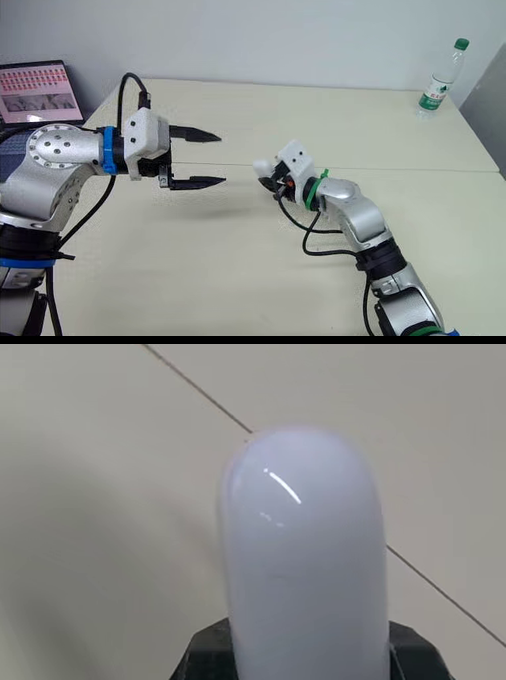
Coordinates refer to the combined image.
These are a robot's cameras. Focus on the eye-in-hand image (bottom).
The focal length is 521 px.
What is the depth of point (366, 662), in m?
0.067
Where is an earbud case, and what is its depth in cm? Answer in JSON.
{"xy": [304, 567], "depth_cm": 6.3}
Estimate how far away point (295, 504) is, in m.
0.063
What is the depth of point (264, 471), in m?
0.066
